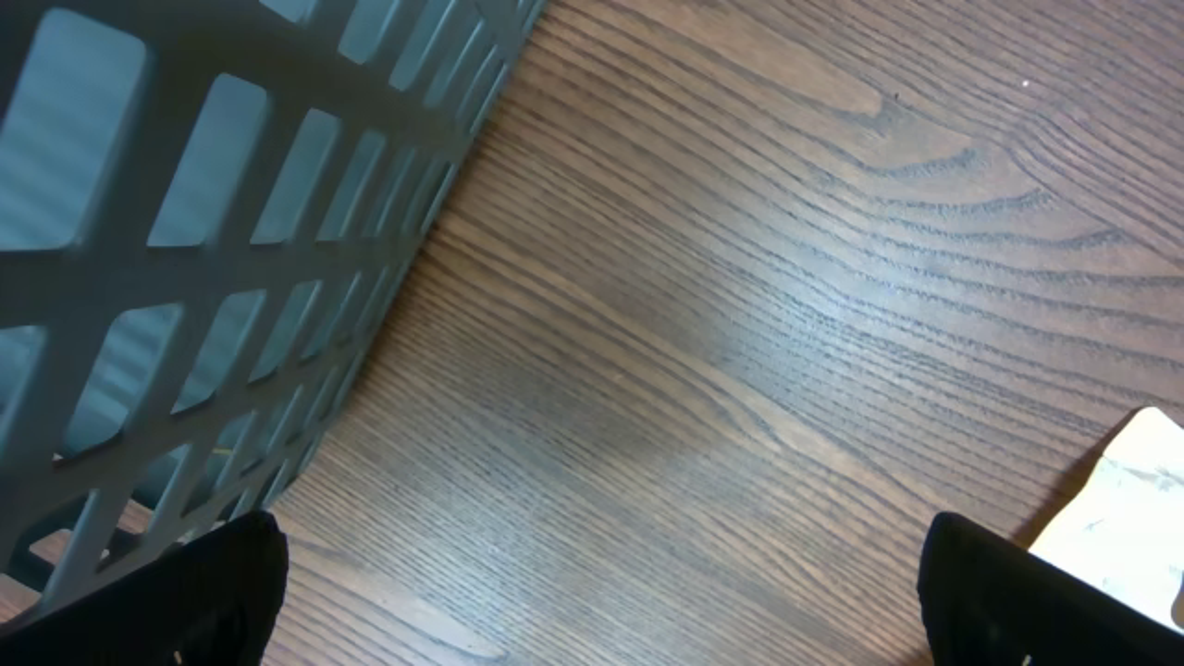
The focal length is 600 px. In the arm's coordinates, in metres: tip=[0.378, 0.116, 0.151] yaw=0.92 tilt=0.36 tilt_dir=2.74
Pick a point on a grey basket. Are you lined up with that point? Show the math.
Grey basket: pixel (187, 394)
Spot straight below the gripper: (628, 375)
Offset right in the picture ≈ -0.083 m
Offset up in the picture ≈ 0.018 m, ignoring height (the point only appears below the landing spot because of the viewpoint)
Picture right, in the arm's axes = (cos(yaw), sin(yaw)) = (cos(0.92), sin(0.92)) = (0.606, 0.796)
Picture up, in the arm's axes = (-sin(yaw), cos(yaw)) = (-0.796, 0.606)
Move = offset right * picture right + offset up * picture up = -0.083 * (0.606, 0.796) + 0.018 * (-0.796, 0.606) = (-0.065, -0.055) m
Target = tip + move = (0.378, 0.116) + (-0.065, -0.055) = (0.313, 0.061) m
Distance to move = sqrt((-0.065)^2 + (-0.055)^2) = 0.085 m
Lined up (within 0.02 m)? 0.085 >= 0.02, so no
